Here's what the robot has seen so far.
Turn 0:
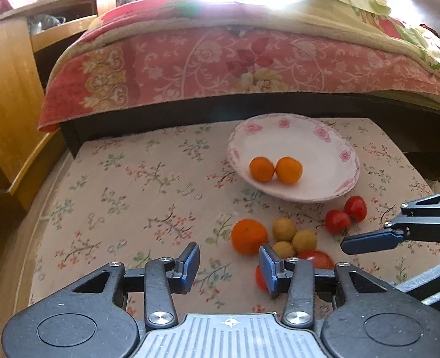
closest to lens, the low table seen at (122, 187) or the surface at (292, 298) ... The surface at (292, 298)
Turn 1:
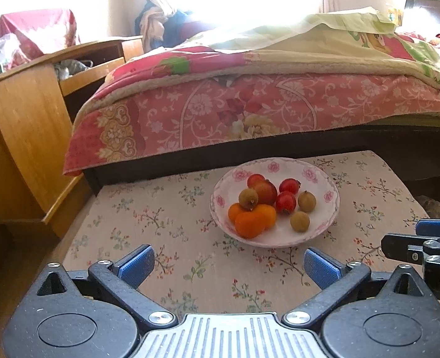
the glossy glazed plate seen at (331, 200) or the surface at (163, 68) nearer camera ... The glossy glazed plate seen at (331, 200)
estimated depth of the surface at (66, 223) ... 754 mm
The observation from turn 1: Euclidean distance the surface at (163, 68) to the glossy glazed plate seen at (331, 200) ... 348 mm
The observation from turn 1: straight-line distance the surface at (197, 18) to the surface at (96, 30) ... 1145 mm
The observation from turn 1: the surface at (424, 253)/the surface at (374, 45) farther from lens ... The surface at (374, 45)
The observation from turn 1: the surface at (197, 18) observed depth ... 2212 mm
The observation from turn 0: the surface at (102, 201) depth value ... 277 mm
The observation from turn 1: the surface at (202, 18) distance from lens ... 2214 mm
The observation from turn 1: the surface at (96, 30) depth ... 1653 mm
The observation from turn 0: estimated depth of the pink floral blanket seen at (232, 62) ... 345 mm
